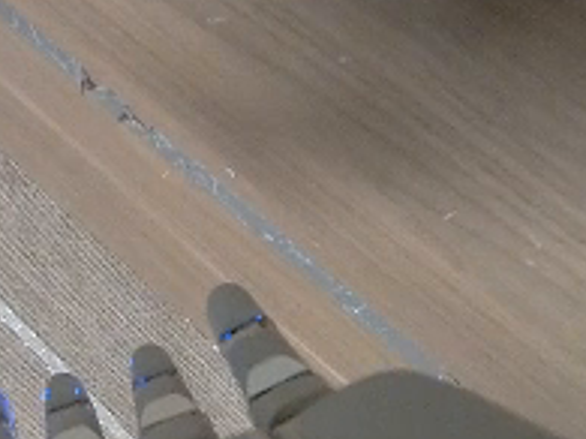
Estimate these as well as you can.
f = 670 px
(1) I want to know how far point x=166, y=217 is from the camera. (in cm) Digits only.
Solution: 36.9
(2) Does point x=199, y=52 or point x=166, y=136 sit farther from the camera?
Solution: point x=166, y=136
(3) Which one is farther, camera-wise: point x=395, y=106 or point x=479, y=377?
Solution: point x=479, y=377
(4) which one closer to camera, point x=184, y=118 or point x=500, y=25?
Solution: point x=500, y=25
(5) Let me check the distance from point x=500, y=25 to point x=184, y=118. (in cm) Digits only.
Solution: 13.5
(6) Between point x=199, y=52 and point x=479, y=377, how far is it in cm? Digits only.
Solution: 14.1
